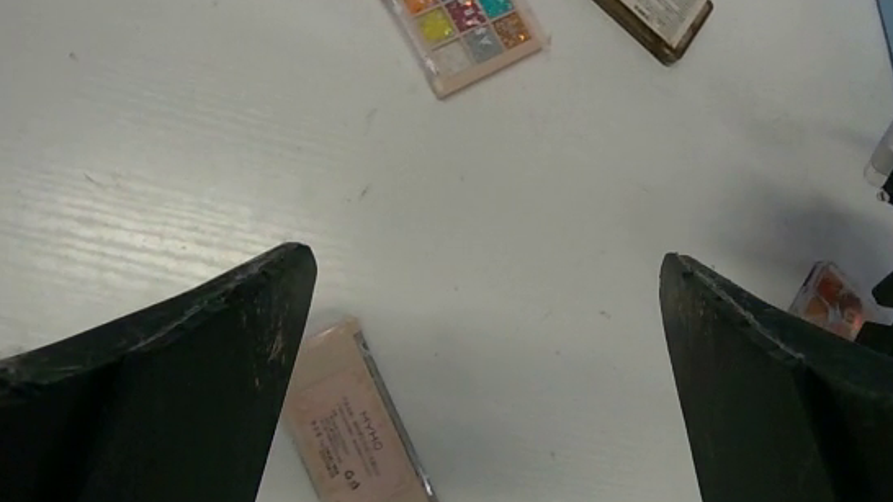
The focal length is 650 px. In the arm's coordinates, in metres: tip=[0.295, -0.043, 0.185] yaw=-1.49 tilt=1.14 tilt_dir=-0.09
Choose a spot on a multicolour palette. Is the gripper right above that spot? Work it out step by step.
Multicolour palette: pixel (460, 7)
Where the gripper would land: (366, 300)
Gap right in the picture ≈ 0.039 m
Gap up in the picture ≈ 0.156 m
Picture right, in the arm's axes = (cos(yaw), sin(yaw)) = (cos(-1.49), sin(-1.49)) = (0.081, -0.997)
Picture up, in the arm's axes = (-sin(yaw), cos(yaw)) = (0.997, 0.081)
Move = gap right · picture right + gap up · picture up = 0.039 · (0.081, -0.997) + 0.156 · (0.997, 0.081) = (0.159, -0.026) m
Goal = tip + move = (0.295, -0.043) + (0.159, -0.026) = (0.454, -0.069) m
Length of the move = √(0.159² + (-0.026)²) = 0.161 m
Lined up (within 0.02 m)? 0.161 ≥ 0.02, so no
